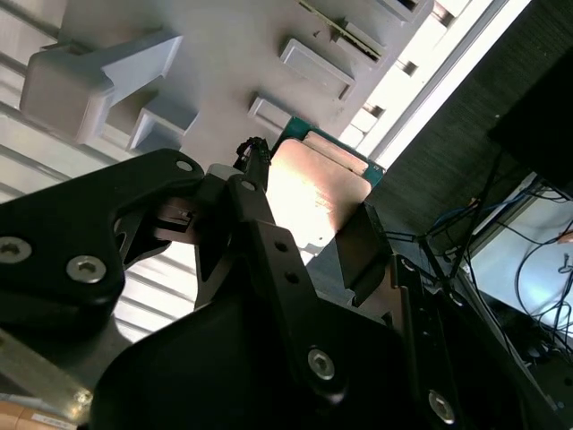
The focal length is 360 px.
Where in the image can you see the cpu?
[313,193]

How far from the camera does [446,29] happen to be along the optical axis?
0.256 m

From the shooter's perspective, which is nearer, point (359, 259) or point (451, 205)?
point (359, 259)

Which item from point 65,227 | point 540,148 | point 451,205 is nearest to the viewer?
point 65,227

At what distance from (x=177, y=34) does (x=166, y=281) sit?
0.252m

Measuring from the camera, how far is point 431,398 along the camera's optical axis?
70mm

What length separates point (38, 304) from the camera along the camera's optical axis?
5.8cm

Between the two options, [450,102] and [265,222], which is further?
[450,102]

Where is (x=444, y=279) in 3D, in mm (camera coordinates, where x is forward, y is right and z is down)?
(1041, 469, 200)

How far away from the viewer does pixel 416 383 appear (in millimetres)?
71

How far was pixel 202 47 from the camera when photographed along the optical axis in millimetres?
258

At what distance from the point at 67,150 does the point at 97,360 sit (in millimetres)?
302

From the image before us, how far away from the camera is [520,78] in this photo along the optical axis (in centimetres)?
106.3

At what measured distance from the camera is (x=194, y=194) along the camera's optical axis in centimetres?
10.7

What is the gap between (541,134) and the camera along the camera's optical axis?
0.983 meters

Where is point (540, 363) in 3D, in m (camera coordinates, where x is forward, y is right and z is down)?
(1.630, 1.186, 0.702)

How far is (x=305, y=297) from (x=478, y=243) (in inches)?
54.17

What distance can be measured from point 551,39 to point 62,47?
1255mm
